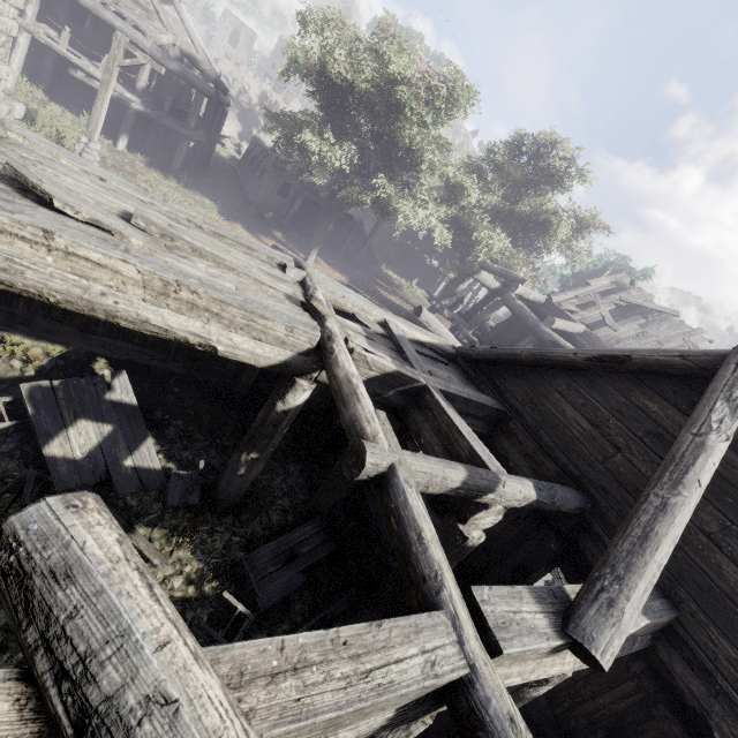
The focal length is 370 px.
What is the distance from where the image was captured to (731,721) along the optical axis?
14.5 ft

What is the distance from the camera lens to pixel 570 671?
3893 mm

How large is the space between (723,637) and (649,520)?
2600 mm

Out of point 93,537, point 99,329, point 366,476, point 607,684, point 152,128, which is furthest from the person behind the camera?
point 152,128

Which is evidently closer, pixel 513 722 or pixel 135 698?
pixel 135 698

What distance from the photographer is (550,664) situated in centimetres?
354

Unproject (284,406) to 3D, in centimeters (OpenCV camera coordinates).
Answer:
(-136, 60, 591)

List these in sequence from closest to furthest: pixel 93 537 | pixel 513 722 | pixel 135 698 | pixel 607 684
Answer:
pixel 135 698 < pixel 93 537 < pixel 513 722 < pixel 607 684

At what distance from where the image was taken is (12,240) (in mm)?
3555

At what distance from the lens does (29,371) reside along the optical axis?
6.53 metres

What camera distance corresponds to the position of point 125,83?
18.5 meters

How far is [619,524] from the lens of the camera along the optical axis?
19.1ft

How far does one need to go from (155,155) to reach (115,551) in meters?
24.4

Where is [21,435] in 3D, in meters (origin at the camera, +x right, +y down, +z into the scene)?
(-5.72, 1.09, 6.07)

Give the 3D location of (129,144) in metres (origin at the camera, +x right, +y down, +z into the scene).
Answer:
(-12.47, -11.69, 19.23)

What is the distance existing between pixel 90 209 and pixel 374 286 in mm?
21937

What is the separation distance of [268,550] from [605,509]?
593 cm

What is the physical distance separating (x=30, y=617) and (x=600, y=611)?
13.2 feet

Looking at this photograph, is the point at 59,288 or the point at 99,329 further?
the point at 99,329

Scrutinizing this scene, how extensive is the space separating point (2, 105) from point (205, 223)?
13777 millimetres

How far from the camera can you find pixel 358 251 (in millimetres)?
27312

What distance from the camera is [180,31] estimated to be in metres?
28.3

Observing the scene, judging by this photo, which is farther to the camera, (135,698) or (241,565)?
(241,565)
